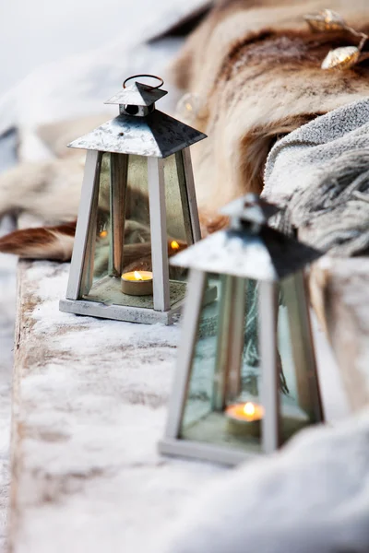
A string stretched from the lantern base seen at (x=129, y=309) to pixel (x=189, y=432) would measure 0.37 m.
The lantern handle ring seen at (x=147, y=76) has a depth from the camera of 1.43 m.
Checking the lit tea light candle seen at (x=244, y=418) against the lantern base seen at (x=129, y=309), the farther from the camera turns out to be the lantern base.
